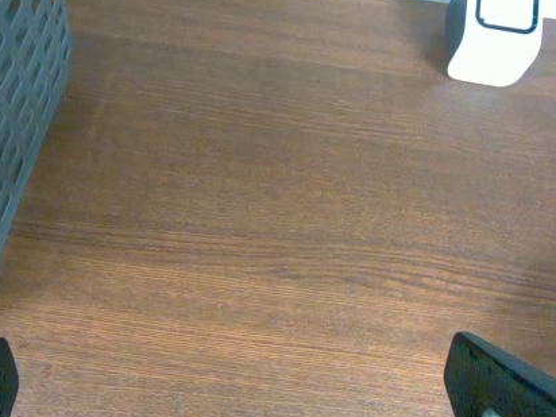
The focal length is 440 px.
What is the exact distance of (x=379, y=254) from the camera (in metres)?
0.448

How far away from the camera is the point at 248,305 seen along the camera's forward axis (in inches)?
15.83

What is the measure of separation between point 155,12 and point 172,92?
130 millimetres

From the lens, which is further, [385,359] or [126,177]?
[126,177]

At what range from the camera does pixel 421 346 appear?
415mm

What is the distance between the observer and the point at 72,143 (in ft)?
1.442

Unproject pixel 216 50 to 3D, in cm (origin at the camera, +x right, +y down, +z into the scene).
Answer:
(-7.5, -19.3, 52.7)

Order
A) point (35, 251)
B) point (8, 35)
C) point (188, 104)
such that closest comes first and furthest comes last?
point (8, 35) < point (35, 251) < point (188, 104)

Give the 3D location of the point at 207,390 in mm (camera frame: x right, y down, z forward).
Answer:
(-60, 153, 365)

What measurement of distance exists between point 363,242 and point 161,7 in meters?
0.384

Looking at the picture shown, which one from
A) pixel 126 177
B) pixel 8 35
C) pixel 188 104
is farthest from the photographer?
pixel 188 104

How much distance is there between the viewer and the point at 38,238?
1.286 ft

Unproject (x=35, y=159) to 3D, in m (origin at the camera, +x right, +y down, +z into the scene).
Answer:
(-0.247, -0.050, 0.424)

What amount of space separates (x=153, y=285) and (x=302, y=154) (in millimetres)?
211

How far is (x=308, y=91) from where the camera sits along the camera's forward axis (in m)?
0.524

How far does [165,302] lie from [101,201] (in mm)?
121

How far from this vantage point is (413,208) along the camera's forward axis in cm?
47.8

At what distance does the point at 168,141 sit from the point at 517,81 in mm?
451

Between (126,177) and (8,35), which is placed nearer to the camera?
(8,35)

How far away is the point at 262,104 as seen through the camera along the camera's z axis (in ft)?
1.651

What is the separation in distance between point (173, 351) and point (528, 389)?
339 mm

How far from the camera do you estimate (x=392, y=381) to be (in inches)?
15.63
